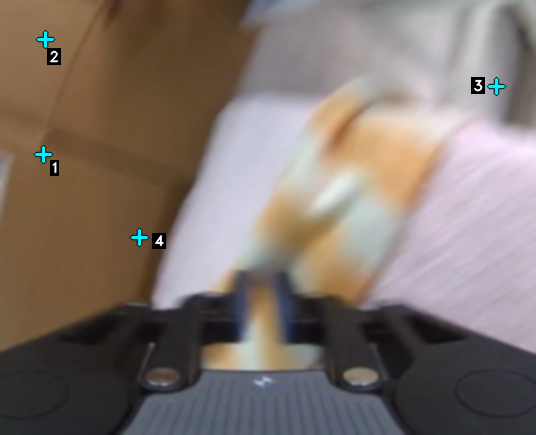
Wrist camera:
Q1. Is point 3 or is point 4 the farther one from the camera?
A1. point 3

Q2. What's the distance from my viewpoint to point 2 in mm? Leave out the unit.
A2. 228

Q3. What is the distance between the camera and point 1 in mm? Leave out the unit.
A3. 261

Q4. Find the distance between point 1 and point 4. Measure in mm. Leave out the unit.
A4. 134

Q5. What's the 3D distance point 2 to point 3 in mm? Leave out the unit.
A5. 764

